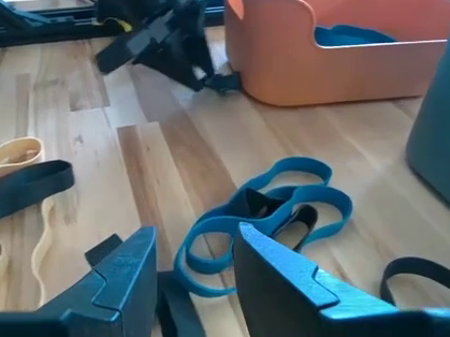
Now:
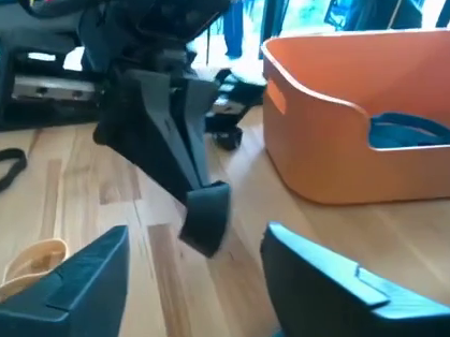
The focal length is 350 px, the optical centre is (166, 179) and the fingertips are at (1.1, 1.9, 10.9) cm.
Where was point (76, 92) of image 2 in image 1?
out of view
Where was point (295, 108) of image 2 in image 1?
[251, 9]
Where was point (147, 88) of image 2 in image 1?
out of view
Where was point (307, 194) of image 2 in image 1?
[264, 98]
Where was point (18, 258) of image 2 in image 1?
out of view
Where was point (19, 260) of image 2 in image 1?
out of view
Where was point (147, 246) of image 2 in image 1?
[117, 143]
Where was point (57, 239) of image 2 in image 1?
[31, 138]
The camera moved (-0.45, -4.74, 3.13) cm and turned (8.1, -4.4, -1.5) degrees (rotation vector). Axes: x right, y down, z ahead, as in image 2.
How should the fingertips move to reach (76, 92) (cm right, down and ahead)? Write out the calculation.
Match in image 1: out of view, so can't triangulate
Estimated depth: about 19.9 cm
Right of the camera = (x - centre x) * depth / focal length = (76 - 166) * 19.9 / 350 = -5.1 cm
Down from the camera = (y - centre y) * depth / focal length = (92 - 179) * 19.9 / 350 = -4.9 cm
Offset = (right, down, depth) - fingertips = (-5.1, -4.9, 19.9) - (1.1, 1.9, 10.9) = (-6.2, -6.8, 9.0) cm
Between the fingers? no
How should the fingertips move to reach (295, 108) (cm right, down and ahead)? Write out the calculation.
Match in image 1: (251, 9)
Lens distortion: small
Without the rotation = (251, 9) rotated by (-8.1, 4.4, 1.5) degrees = (278, 66)
Shift in y = 66 - 108 = -42 px
Pixels from centre = 66 - 179 = -113 px
Depth = (focal length * move down - pixels from centre * move ahead) / shift = (350 * (-4.74) - (-113) * 3.13) / (-42) = (-1659 - (-353.69)) / (-42) = -1305.31 / (-42) = 31.1 cm
Right of the camera = (x - centre x) * depth / focal length = (295 - 166) * 31.1 / 350 = 11.5 cm
Down from the camera = (y - centre y) * depth / focal length = (108 - 179) * 31.1 / 350 = -6.3 cm
Offset = (right, down, depth) - fingertips = (11.5, -6.3, 31.1) - (1.1, 1.9, 10.9) = (10.4, -8.2, 20.2) cm
Between the fingers? no
